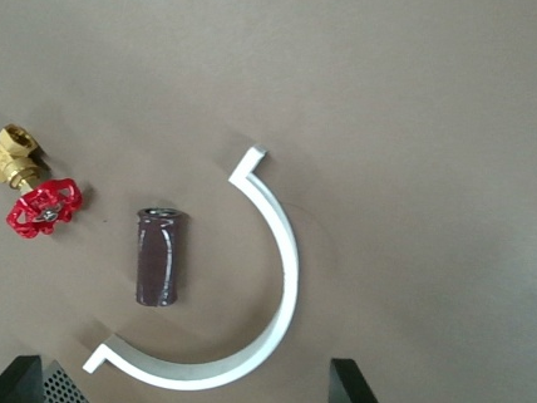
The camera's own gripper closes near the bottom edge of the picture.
(1) Is my end effector aligned on the electrolytic capacitor @ (159, 255) inside 0.5 inches? Reply YES or NO.
Solution: NO
(2) If you want to line up with the white curved bracket @ (267, 342), is it a left or a right move?
Solution: Right
(3) I'm trying to aim at the brass valve @ (28, 185) — tell me the sideways and up/down shift.
Solution: 4.6 inches to the left / 2.3 inches up
(4) 20 inches forward along the gripper axis — would that still leave it short of the brass valve @ (28, 185)? Reply YES or NO.
Solution: NO
(5) How far in front of the end effector tip, along its axis, is the white curved bracket @ (267, 342)?
Solution: 5.8 inches
